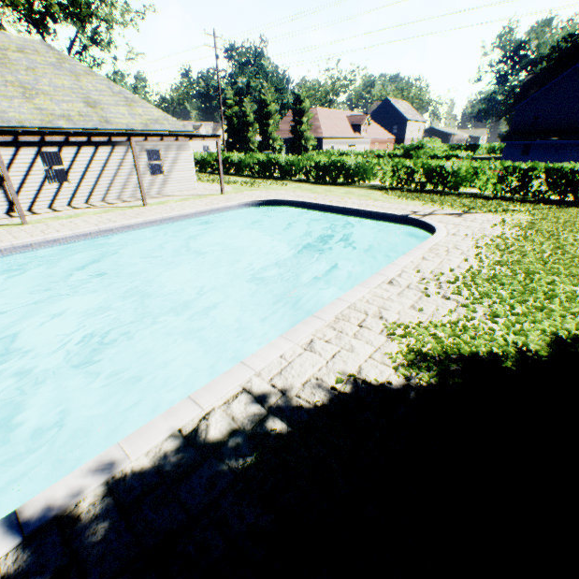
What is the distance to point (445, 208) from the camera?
46.5ft

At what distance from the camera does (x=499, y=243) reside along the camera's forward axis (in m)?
9.07

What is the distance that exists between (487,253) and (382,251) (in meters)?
5.71

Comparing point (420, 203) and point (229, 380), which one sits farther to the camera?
point (420, 203)

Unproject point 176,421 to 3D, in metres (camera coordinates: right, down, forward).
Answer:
(-1.25, 1.46, 3.30)

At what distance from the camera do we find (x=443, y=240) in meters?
9.46

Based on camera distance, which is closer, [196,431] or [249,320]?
[196,431]

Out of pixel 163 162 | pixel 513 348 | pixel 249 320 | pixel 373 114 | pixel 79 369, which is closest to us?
pixel 513 348

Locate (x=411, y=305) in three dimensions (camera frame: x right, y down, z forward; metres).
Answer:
(2.33, 0.30, 5.72)

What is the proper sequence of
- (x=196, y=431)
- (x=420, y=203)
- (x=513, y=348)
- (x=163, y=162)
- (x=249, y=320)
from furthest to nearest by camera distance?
(x=163, y=162)
(x=420, y=203)
(x=249, y=320)
(x=513, y=348)
(x=196, y=431)

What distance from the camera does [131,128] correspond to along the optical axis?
16.1 meters

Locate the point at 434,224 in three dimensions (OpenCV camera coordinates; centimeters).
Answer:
(543, -245, 1124)

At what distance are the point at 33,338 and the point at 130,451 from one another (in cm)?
839

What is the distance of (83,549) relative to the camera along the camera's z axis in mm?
2285

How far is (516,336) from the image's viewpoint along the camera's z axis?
15.8 feet

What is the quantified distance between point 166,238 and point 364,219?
8.98m

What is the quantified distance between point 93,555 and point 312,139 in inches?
1905

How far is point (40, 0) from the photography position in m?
30.4

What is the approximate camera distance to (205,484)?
2.73 meters

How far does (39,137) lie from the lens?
11.3 metres

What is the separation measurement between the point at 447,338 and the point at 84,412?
732cm

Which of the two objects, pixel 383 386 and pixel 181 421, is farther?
pixel 383 386

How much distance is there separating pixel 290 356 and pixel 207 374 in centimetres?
406
